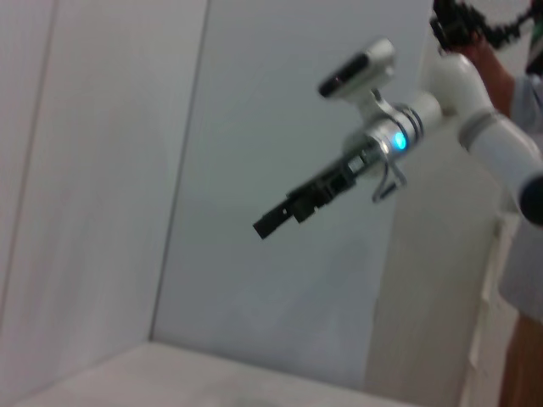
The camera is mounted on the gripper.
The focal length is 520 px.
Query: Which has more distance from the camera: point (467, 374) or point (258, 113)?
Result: point (467, 374)
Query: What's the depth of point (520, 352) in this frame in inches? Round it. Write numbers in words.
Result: forty-two inches
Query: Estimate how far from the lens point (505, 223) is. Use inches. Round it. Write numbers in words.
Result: seventy-five inches
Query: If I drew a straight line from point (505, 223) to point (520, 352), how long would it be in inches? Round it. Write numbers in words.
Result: thirty-seven inches
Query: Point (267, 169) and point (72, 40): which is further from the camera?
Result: point (267, 169)
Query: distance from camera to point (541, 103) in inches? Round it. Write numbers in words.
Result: thirty-seven inches
